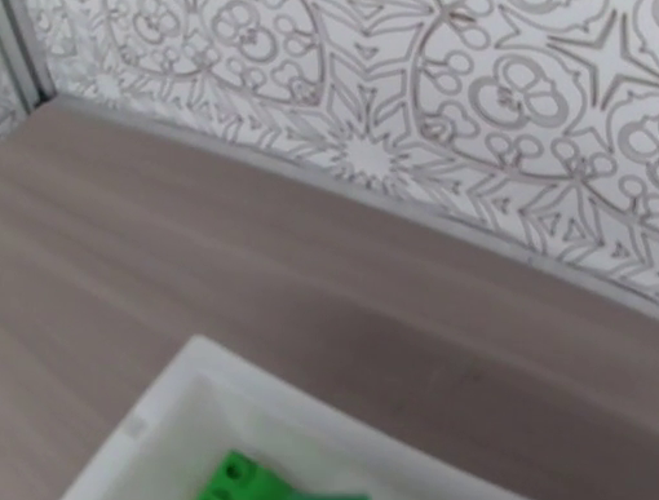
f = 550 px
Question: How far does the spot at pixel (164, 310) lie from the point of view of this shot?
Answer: That's 26.6 cm.

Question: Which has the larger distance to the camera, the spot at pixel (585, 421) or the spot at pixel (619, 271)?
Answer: The farther one is the spot at pixel (619, 271).

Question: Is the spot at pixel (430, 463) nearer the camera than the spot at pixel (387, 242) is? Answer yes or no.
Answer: yes

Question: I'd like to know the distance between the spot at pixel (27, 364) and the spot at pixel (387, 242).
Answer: About 20.3 cm apart.

